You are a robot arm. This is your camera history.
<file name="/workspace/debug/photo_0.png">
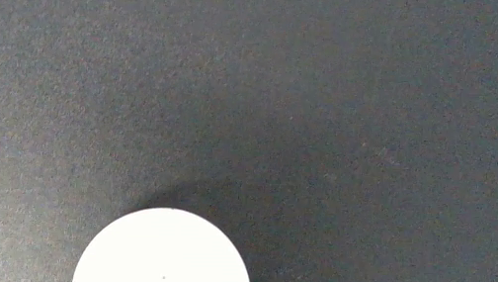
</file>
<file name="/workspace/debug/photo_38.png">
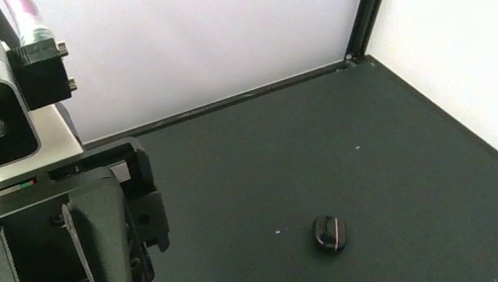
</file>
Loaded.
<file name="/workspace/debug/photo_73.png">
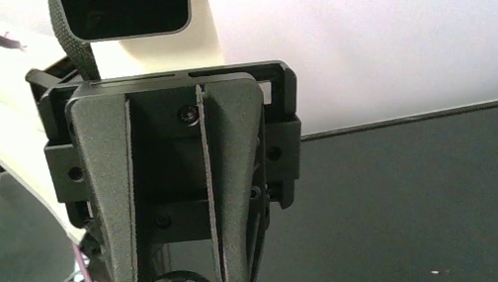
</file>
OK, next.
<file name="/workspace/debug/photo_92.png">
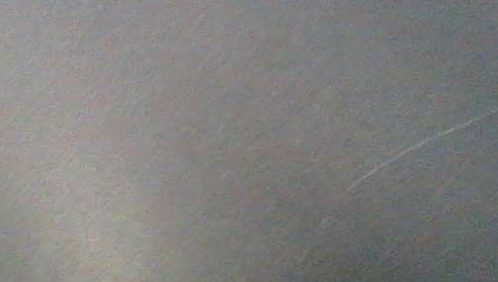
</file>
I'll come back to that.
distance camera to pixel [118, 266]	12.3 cm
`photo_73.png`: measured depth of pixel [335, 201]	61.9 cm
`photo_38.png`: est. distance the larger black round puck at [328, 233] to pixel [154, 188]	45.6 cm
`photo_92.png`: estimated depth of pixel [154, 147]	13.1 cm
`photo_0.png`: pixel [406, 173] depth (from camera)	11.5 cm
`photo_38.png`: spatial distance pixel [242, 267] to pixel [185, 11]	42.1 cm
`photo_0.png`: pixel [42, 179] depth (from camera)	10.0 cm
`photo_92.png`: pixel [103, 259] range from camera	12.4 cm
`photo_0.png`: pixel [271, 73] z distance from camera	11.0 cm
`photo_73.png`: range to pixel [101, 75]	15.5 cm
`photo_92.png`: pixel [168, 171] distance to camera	12.9 cm
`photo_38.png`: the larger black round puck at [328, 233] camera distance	60.4 cm
